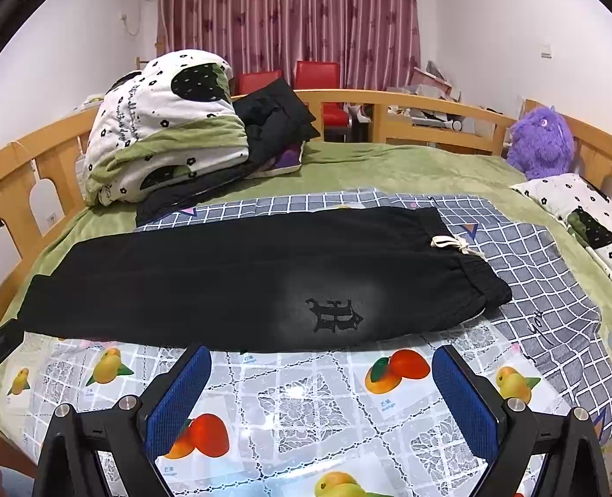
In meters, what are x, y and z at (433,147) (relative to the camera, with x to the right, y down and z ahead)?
(0.566, -0.467, 1.059)

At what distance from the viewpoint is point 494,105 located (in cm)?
126.4

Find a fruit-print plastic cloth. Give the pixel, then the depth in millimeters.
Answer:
(299, 409), 247 millimeters

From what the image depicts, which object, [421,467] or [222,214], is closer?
[421,467]

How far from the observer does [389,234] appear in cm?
49.3

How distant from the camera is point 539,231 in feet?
1.414

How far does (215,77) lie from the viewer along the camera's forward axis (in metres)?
0.654

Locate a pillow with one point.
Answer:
[592, 231]

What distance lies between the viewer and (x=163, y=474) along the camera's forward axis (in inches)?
6.78

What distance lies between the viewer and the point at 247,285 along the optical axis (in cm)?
37.8

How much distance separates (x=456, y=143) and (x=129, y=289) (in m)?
1.344

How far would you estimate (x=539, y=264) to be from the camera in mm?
403

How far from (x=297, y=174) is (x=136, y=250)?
0.518 metres

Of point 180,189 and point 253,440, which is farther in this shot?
point 180,189

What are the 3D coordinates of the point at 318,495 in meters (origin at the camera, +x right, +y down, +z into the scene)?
(0.007, 0.220, 0.166)

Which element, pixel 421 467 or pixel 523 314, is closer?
pixel 421 467

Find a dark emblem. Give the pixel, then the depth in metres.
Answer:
(334, 316), 0.331 metres

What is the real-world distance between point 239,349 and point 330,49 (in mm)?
2425

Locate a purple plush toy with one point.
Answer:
(542, 141)

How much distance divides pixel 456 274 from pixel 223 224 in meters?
0.456

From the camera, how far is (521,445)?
0.127 feet
